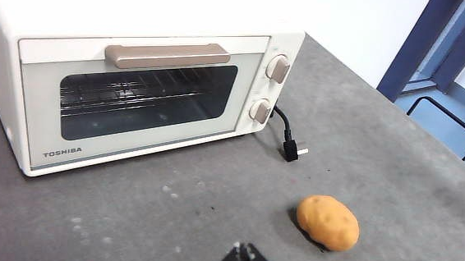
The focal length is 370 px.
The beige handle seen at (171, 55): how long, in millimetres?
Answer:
Roughly 133 millimeters at its longest.
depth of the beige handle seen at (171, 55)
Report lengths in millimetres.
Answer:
I'd say 384 millimeters.
